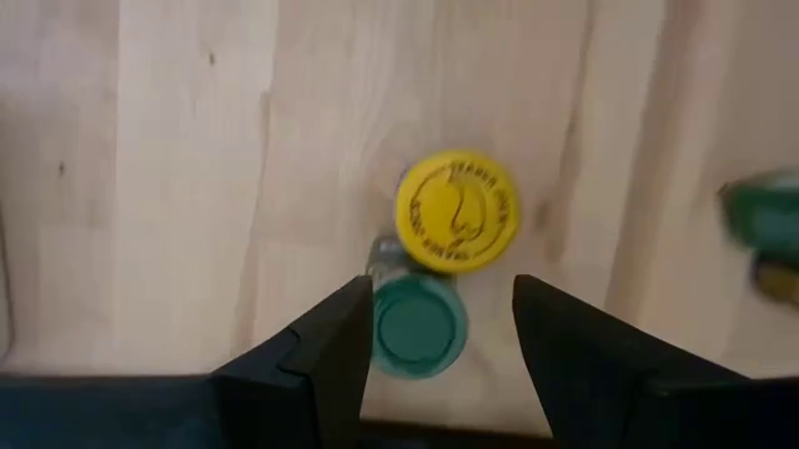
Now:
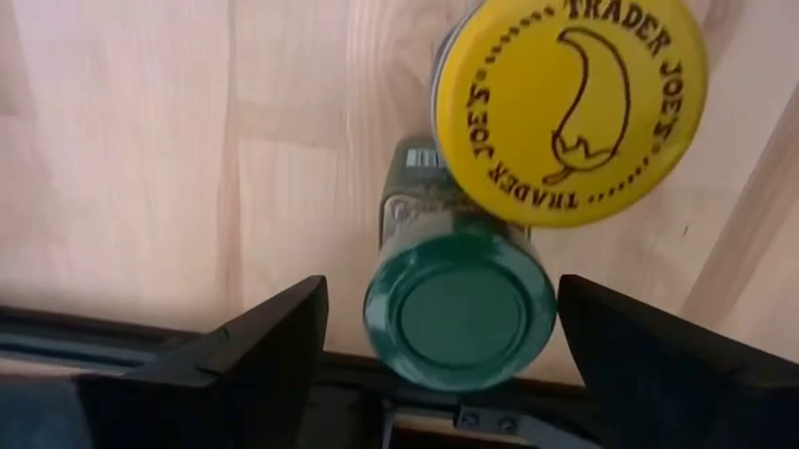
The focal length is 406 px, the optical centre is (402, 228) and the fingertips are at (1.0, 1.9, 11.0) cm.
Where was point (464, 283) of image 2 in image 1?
[415, 304]
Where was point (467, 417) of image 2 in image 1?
out of view
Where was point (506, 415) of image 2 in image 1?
out of view
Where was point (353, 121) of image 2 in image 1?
[342, 228]
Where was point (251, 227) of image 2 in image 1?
[262, 308]
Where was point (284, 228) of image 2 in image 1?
[288, 308]
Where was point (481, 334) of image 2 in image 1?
[428, 339]
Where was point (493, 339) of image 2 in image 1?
[433, 339]
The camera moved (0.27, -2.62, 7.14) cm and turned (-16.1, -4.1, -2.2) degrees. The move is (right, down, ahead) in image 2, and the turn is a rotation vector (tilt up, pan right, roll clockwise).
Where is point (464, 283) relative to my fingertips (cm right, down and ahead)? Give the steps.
Same point in image 1: (415, 304)
Lens distortion: small
With the camera's turn undone = (415, 304) rotated by (16.1, 4.1, 2.2) degrees = (443, 190)
Shift in y = 190 - 283 = -93 px
Pixels from centre = 190 - 228 = -38 px
Depth = (focal length * move down - pixels from centre * move ahead) / shift = (406 * (-2.62) - (-38) * 7.14) / (-93) = (-1063.72 - (-271.32)) / (-93) = -792.4 / (-93) = 8.5 cm
Right of the camera = (x - centre x) * depth / focal length = (464 - 402) * 8.5 / 406 = 1.3 cm
Down from the camera = (y - centre y) * depth / focal length = (283 - 228) * 8.5 / 406 = 1.2 cm
Offset = (right, down, depth) - fingertips = (1.3, 1.2, 8.5) - (1.0, 1.9, 11.0) = (0.3, -0.7, -2.5) cm
Would the fingertips close on that exact spot? maybe
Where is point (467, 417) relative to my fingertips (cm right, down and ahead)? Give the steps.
Same point in image 1: out of view, so can't triangulate
Estimated depth ≈ 21.6 cm
Right of the camera = (x - centre x) * depth / focal length = (467 - 402) * 21.6 / 406 = 3.5 cm
Down from the camera = (y - centre y) * depth / focal length = (417 - 228) * 21.6 / 406 = 10.1 cm
Offset = (right, down, depth) - fingertips = (3.5, 10.1, 21.6) - (1.0, 1.9, 11.0) = (2.5, 8.2, 10.6) cm
Would the fingertips close on that exact spot? no
